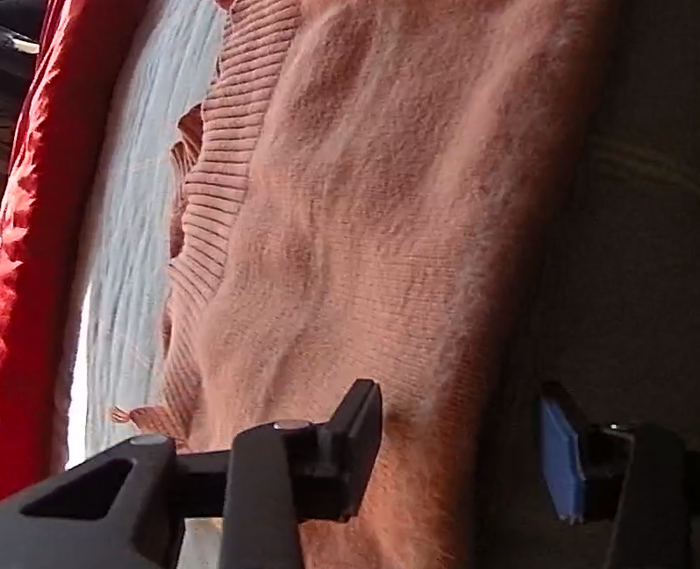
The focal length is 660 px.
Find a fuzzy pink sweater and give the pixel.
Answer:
[427, 72]

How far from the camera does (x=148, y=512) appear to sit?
8.3 centimetres

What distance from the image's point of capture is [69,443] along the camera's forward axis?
69.2 cm

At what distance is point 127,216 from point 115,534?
0.574 metres

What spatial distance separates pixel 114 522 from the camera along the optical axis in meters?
0.077

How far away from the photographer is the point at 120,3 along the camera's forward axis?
815mm

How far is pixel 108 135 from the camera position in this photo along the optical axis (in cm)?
80.8

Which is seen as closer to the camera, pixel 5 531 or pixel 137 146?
pixel 5 531

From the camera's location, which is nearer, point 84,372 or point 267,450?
point 267,450

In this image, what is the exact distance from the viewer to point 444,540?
0.128 metres

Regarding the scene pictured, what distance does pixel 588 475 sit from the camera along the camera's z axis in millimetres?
92

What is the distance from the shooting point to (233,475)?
0.091m

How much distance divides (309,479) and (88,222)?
77.9 centimetres

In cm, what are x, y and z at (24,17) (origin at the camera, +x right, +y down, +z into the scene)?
(-107.8, -81.7, 177.8)

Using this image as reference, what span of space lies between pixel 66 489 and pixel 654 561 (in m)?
0.080

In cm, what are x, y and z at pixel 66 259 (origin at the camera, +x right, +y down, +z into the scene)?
(-37.3, -2.7, 79.5)

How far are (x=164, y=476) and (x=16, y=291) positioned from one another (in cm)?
78.7

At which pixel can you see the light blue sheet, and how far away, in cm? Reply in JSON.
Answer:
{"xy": [173, 89], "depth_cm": 57.2}

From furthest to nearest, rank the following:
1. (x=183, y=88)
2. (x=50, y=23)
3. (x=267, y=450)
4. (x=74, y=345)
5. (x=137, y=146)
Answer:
(x=50, y=23)
(x=74, y=345)
(x=137, y=146)
(x=183, y=88)
(x=267, y=450)
